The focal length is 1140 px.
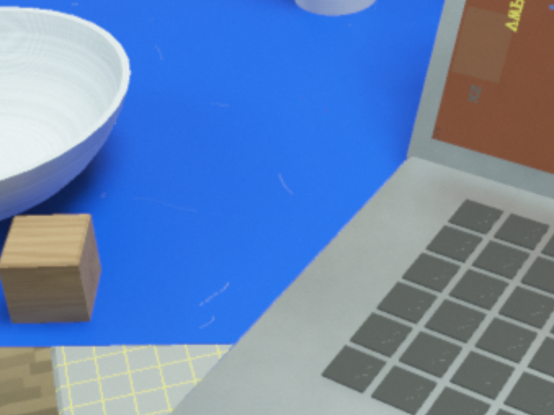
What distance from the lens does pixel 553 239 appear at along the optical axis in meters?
0.433

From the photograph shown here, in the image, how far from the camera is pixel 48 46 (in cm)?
53.7

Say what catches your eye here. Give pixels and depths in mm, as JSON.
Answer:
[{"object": "cube", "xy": [49, 268], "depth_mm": 412}]

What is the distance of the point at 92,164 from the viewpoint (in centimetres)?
51.2

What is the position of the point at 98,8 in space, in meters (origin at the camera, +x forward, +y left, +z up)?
(0.633, 0.100, 0.111)

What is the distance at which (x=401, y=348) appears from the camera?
393 millimetres

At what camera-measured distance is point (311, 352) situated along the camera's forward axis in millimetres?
394

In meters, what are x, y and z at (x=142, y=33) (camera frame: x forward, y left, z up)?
(0.608, 0.072, 0.094)

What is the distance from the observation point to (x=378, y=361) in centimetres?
38.7

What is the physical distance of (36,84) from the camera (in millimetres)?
539

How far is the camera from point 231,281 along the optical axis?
44.3cm
